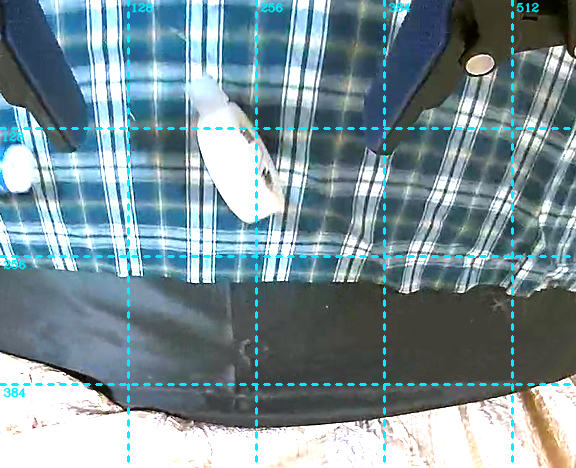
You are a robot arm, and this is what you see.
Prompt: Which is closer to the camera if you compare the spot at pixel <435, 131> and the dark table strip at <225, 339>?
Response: The spot at pixel <435, 131>

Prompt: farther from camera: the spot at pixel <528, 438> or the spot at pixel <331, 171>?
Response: The spot at pixel <528, 438>

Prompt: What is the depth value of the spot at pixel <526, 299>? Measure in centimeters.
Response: About 23.7 centimetres

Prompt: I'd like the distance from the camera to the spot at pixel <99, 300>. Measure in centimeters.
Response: About 21.4 centimetres

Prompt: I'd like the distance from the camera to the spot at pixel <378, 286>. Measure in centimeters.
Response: About 22.0 centimetres

